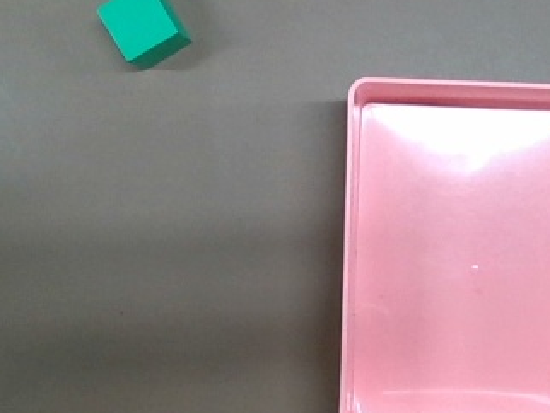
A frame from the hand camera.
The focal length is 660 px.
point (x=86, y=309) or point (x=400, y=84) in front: Point (x=400, y=84).
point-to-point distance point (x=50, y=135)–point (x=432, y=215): 35.3 cm.
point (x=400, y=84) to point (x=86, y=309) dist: 35.9 cm.
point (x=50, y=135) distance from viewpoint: 62.8 cm.
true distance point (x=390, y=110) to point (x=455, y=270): 15.8 cm.
